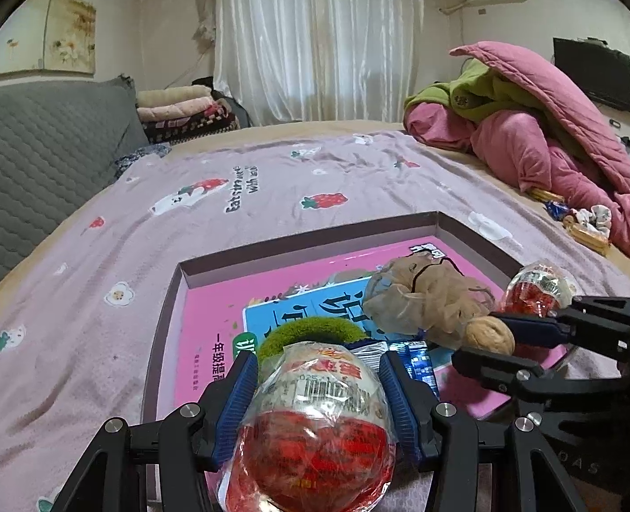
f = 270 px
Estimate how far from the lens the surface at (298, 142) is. around 2.5 feet
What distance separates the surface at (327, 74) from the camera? around 7.4 feet
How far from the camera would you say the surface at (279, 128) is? around 4.3 feet
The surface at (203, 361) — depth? around 0.6 feet
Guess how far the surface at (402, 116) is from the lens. around 8.8 feet
